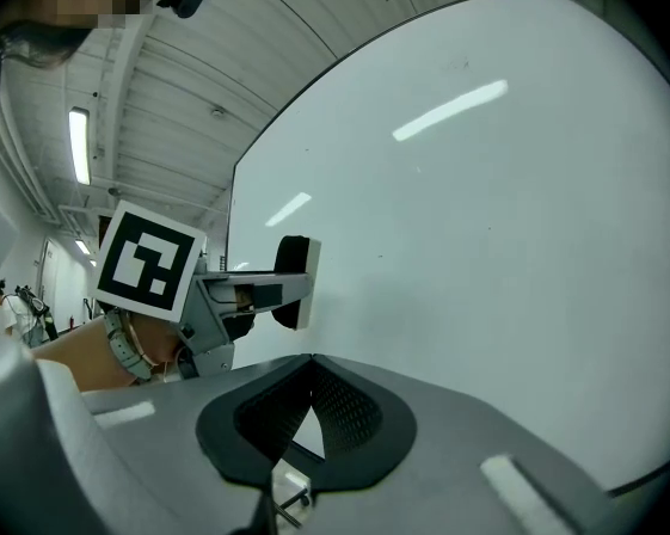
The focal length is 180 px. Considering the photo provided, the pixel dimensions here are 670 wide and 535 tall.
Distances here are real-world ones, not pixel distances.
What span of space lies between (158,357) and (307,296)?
0.153 metres

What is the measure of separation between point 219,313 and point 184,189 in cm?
285.6

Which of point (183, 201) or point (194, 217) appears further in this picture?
point (194, 217)

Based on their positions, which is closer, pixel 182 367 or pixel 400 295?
pixel 182 367

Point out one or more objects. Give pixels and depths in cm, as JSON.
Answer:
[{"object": "board", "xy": [484, 235], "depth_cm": 15.6}]

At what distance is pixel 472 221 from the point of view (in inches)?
6.44

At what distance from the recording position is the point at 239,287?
0.132m

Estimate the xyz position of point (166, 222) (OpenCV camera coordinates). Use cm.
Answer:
(-10.4, -2.9, 8.4)

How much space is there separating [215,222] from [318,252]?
335.7 cm

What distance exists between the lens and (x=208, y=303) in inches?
4.14

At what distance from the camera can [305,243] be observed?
0.200 m

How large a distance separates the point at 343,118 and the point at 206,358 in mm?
400

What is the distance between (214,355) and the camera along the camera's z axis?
12.3cm

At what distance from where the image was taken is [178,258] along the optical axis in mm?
89

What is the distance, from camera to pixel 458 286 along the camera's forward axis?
0.170 metres

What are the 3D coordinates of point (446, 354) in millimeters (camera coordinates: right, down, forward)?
(122, 92, 170)

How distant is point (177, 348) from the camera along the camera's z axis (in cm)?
10.5

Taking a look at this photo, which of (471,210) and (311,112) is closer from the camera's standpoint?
(471,210)
